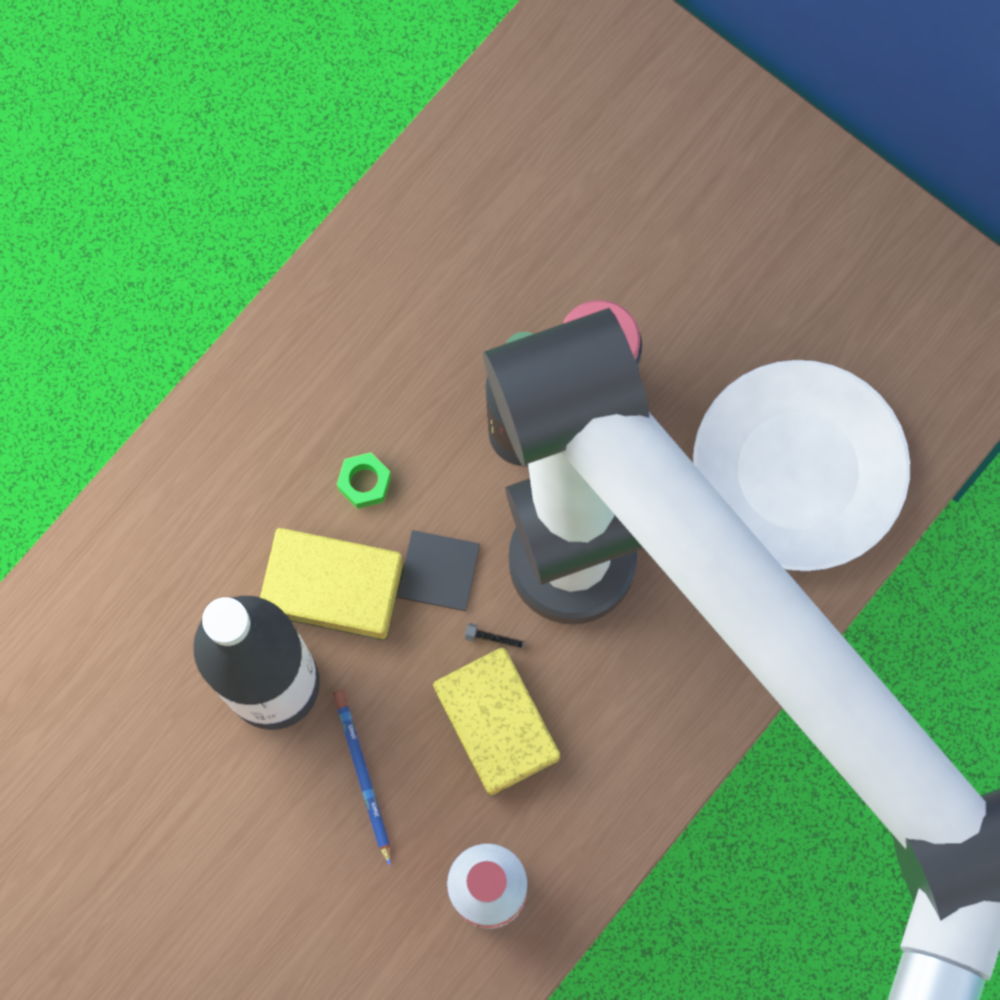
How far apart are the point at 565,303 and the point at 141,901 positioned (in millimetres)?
599

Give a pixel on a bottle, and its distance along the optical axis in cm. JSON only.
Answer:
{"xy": [487, 886], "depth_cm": 166.7}

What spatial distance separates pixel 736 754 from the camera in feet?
5.936

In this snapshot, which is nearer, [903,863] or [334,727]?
[903,863]

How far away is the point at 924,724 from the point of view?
98.91 inches

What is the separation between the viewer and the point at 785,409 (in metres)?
1.867

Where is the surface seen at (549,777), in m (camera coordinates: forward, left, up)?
(1.807, -0.040, -0.222)

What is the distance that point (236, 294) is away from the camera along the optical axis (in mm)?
2632

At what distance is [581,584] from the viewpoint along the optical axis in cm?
178.1

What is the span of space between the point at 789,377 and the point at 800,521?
119 mm

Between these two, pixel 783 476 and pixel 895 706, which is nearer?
pixel 895 706

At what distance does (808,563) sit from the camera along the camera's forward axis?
1.820 meters

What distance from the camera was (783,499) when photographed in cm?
185.1

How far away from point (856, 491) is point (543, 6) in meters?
0.502

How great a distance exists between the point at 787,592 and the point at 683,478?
10.0 centimetres

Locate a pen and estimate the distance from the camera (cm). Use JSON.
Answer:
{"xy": [362, 773], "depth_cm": 180.0}

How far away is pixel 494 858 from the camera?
1693 mm

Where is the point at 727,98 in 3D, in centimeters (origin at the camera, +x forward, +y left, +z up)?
(193.4, -19.5, 34.4)

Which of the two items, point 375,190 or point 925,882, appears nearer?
point 925,882
